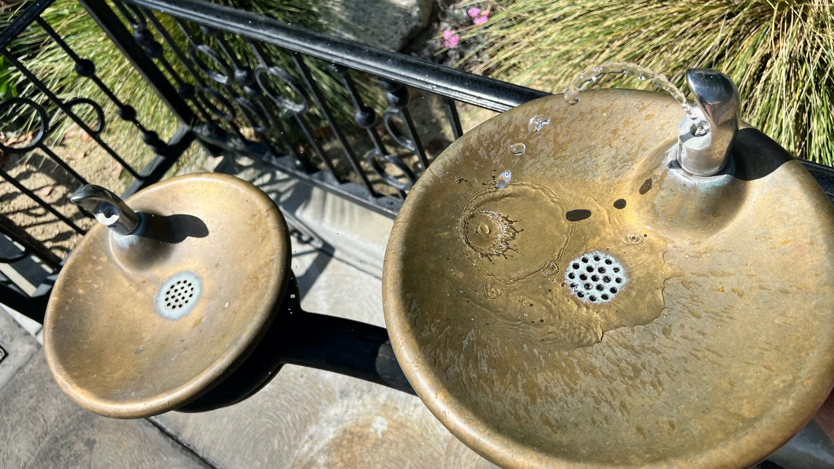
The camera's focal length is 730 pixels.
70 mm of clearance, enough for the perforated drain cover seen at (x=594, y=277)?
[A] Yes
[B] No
[A]
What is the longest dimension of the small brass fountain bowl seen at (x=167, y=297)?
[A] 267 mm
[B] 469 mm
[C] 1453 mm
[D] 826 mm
[A]
